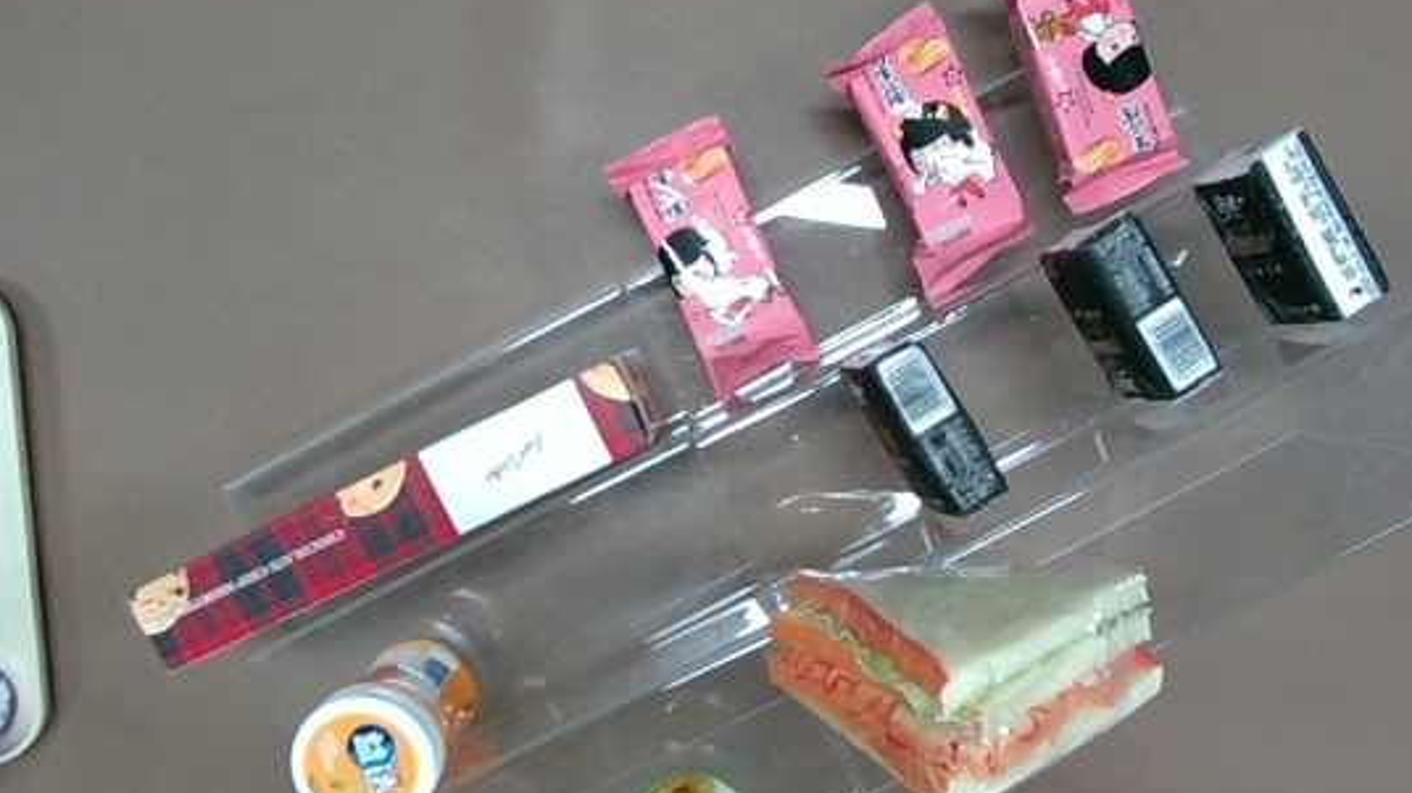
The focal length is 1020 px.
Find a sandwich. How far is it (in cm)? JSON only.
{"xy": [968, 675], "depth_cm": 29.6}
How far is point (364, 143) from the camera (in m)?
0.526
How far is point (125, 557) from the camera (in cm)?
54.8
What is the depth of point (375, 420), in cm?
53.8
